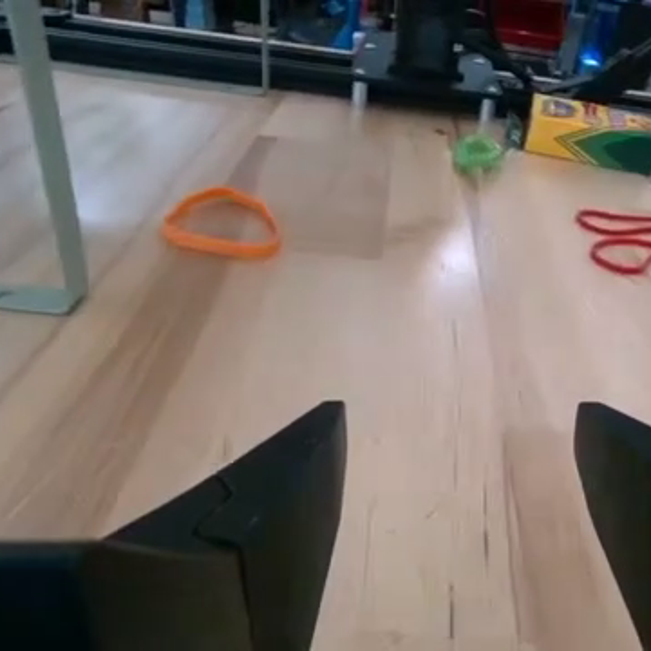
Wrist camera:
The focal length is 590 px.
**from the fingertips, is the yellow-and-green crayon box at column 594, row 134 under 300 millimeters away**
No.

